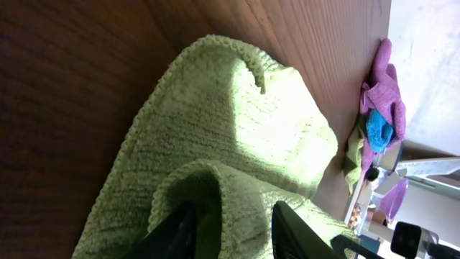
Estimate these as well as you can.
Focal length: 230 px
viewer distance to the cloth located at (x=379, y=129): 18 in.
